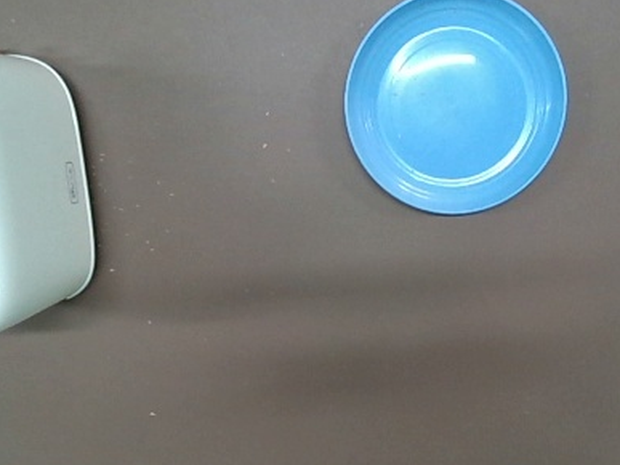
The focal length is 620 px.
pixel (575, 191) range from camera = 574 millimeters
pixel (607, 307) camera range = 589 millimeters
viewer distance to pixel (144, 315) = 641 millimeters
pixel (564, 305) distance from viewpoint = 593 millimeters
